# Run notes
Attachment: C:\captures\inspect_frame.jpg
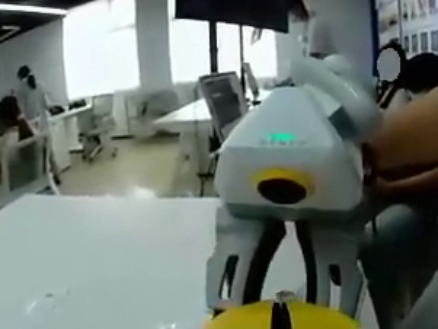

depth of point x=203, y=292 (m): 0.525
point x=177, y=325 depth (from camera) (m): 0.449
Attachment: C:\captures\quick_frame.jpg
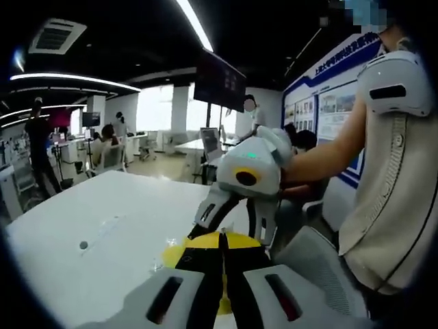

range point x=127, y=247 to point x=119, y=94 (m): 6.899
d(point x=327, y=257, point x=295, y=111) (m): 3.528
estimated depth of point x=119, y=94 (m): 4.629
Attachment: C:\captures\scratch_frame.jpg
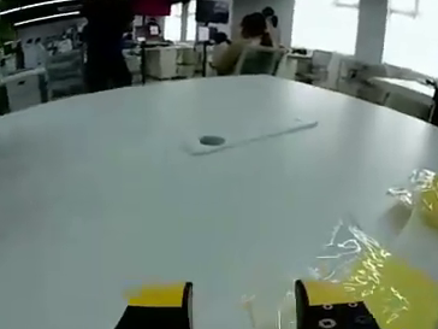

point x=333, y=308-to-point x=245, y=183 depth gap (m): 0.221
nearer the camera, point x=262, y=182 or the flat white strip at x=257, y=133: point x=262, y=182
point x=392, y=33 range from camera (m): 3.341
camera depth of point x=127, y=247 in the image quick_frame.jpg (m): 0.337
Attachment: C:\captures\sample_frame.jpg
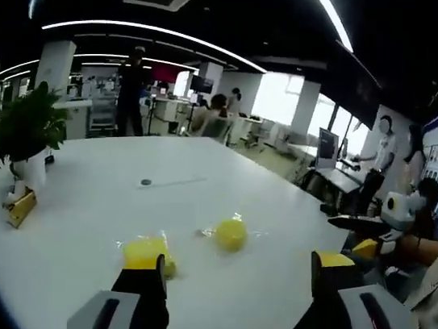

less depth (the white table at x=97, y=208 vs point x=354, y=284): point x=354, y=284
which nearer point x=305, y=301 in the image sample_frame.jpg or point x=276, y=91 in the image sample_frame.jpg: point x=305, y=301 in the image sample_frame.jpg
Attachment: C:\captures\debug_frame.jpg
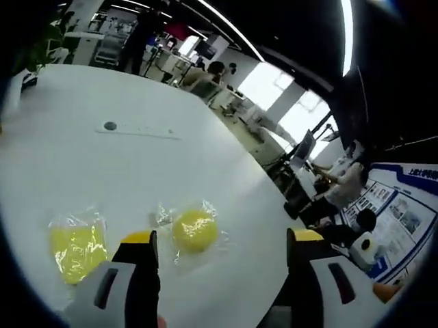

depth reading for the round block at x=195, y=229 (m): 0.235
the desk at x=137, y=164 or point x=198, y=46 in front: desk at x=137, y=164
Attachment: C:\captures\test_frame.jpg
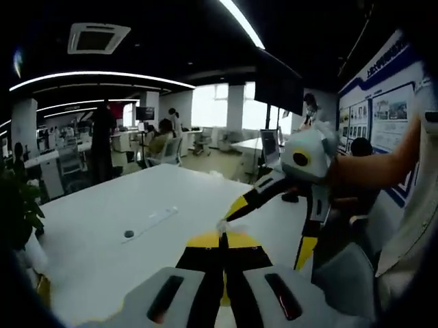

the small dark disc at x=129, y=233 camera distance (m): 0.404
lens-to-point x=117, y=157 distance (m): 4.014
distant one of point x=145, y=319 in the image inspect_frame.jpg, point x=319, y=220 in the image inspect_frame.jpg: point x=145, y=319 in the image inspect_frame.jpg
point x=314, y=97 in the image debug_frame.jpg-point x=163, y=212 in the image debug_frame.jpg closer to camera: point x=163, y=212 in the image debug_frame.jpg
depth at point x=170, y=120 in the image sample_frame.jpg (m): 5.562
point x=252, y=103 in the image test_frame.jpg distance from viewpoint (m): 4.534
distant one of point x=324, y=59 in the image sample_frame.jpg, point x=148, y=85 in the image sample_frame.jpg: point x=324, y=59 in the image sample_frame.jpg
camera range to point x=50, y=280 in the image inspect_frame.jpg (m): 0.574
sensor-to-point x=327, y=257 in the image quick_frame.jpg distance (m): 0.199
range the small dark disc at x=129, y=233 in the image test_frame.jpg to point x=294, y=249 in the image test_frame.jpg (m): 0.588
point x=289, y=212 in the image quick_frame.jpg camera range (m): 1.015
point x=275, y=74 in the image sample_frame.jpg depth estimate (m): 5.012
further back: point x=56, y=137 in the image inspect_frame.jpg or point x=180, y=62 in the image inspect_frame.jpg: point x=180, y=62 in the image inspect_frame.jpg
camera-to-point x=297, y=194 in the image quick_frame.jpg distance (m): 1.013
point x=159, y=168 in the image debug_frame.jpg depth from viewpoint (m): 0.334
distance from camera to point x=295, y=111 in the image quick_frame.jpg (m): 3.001
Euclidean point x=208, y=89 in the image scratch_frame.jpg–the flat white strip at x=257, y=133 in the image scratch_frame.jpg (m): 0.398
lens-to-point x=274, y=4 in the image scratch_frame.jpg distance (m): 5.198
